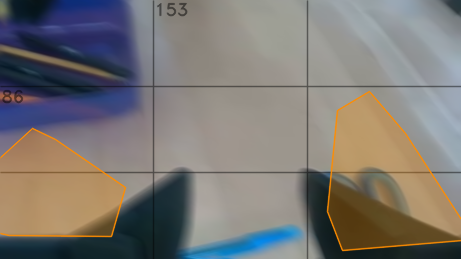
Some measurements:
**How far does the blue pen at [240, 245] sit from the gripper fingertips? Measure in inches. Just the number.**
4.7

